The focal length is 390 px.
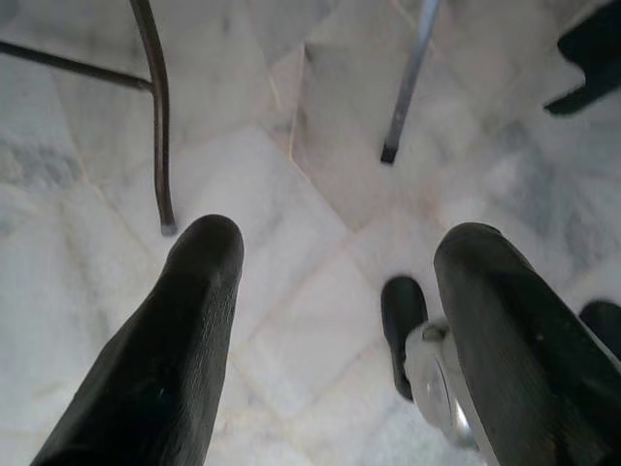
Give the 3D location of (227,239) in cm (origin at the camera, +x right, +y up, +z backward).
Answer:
(-2.1, -0.1, -9.4)

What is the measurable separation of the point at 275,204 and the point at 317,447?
14.92 inches

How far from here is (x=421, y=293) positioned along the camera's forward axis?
591 mm

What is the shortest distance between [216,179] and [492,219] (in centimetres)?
43.6

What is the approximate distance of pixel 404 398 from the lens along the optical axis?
0.589m

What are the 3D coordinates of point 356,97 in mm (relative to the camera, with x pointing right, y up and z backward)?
(67, 219, -623)

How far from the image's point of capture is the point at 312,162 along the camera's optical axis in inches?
24.39

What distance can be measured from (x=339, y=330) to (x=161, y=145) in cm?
37.0

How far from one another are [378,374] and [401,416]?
0.070 meters

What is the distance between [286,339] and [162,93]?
38.9 cm

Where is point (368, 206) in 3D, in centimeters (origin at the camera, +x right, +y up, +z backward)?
(8.4, 4.4, -61.2)

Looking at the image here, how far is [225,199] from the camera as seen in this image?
620 millimetres

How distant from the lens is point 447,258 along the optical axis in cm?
9.7

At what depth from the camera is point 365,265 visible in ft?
1.991

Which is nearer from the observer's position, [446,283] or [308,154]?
[446,283]

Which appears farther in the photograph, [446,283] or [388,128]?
[388,128]

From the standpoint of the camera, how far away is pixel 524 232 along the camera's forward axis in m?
0.600

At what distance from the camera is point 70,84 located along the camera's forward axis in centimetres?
63.5

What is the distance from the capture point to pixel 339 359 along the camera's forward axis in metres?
0.600

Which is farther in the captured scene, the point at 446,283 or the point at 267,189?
the point at 267,189

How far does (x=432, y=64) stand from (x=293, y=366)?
20.66 inches
